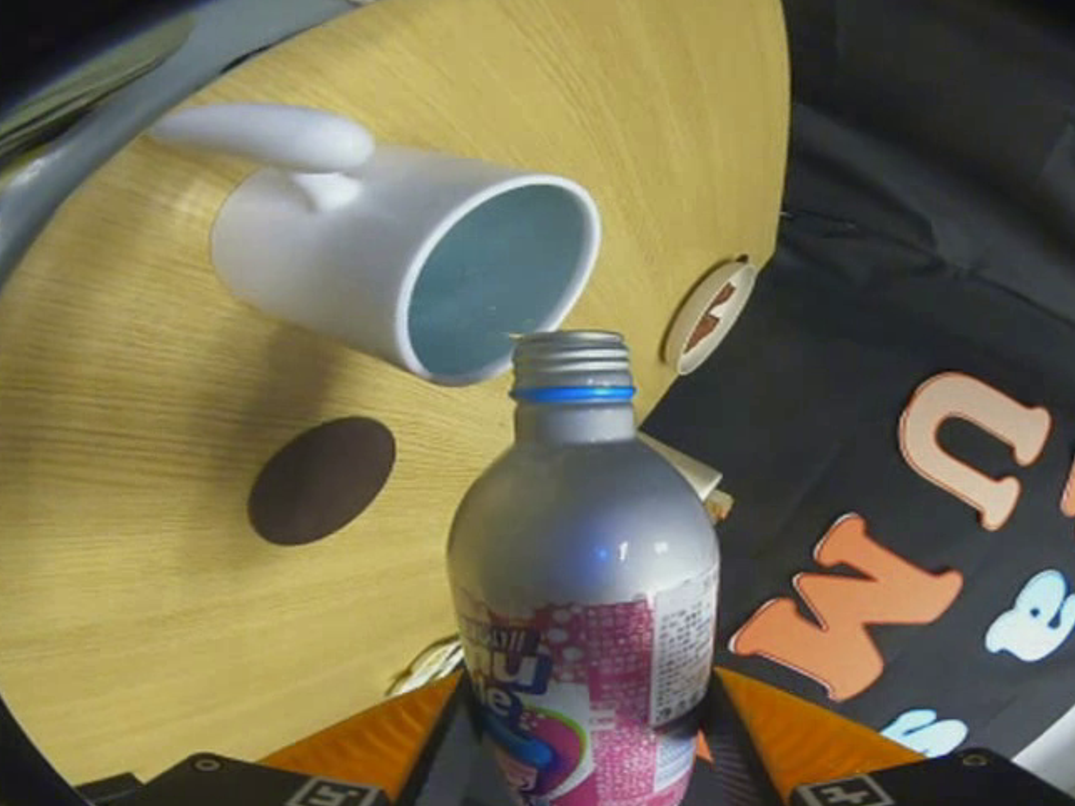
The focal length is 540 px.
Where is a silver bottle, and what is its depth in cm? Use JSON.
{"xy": [581, 566], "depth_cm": 10.6}
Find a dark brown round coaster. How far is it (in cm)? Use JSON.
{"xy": [321, 479], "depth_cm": 26.2}
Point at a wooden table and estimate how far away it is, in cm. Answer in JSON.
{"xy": [162, 599], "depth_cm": 19.1}
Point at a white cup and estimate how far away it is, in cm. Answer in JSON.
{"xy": [404, 259], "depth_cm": 11.4}
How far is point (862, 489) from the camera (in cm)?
75.9
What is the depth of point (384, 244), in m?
0.114
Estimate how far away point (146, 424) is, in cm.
14.7
